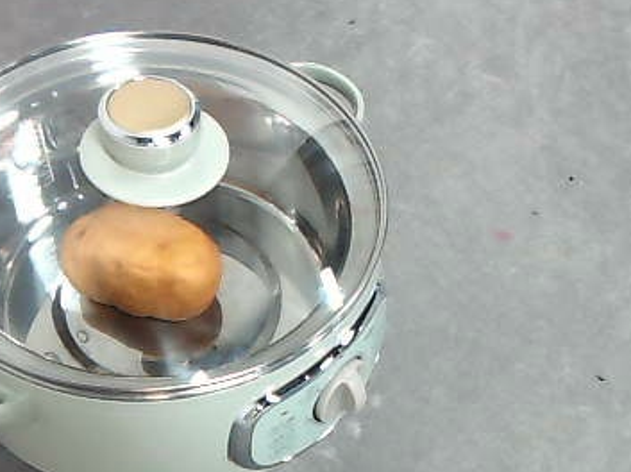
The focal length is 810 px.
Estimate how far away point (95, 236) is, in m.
0.44
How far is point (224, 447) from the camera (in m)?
0.41
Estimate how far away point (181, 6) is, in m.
0.70
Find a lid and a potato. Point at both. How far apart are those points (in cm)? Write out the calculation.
Lid: at (202, 127), depth ~ 39.1 cm
Potato: at (142, 261), depth ~ 42.9 cm
Offset across the image ~ 7.2 cm
Depth offset = 42.9 - 39.1 = 3.8 cm
Distance = sqrt(offset across the image**2 + depth offset**2) = sqrt(7.2**2 + 3.8**2) = 8.1 cm
